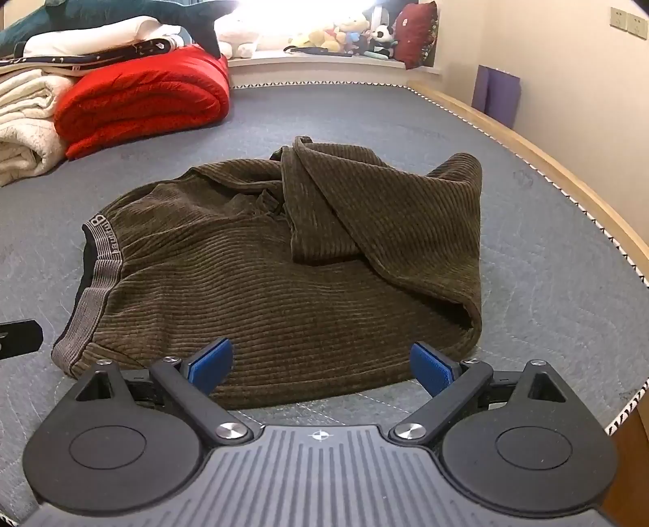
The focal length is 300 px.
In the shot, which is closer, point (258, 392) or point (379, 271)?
point (258, 392)

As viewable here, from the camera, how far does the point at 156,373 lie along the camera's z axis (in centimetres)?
7.7

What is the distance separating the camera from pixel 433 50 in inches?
44.20

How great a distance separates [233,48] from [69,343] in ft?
4.55

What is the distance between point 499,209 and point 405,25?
129.9 cm

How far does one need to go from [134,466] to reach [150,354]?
0.22 metres

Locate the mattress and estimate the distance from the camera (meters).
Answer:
[548,292], 0.320 meters

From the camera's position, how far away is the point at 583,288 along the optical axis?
328mm

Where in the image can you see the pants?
(284, 292)

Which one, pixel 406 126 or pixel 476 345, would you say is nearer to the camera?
pixel 476 345

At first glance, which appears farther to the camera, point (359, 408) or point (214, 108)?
point (214, 108)

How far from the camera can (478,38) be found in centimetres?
107.1

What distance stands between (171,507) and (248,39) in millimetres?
1530

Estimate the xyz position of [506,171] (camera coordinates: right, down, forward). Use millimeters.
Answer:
(436, -244, 602)

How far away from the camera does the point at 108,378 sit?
0.07 m

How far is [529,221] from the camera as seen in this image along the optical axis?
1.461 ft

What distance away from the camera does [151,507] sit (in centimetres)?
3.2

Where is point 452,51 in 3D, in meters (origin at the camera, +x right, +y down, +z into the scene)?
(0.649, -1.128, 1.132)

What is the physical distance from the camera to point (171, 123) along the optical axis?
2.327 ft
